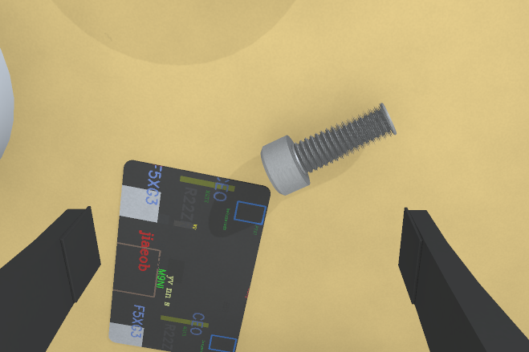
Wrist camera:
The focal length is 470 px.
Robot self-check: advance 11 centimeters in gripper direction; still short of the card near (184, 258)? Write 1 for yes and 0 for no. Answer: 0
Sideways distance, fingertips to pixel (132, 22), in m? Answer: 0.041 meters to the left
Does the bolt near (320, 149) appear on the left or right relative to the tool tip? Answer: right
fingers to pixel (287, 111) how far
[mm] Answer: 64 millimeters
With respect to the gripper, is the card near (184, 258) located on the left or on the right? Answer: left
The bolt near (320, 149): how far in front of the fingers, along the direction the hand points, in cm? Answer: 4.9 centimeters
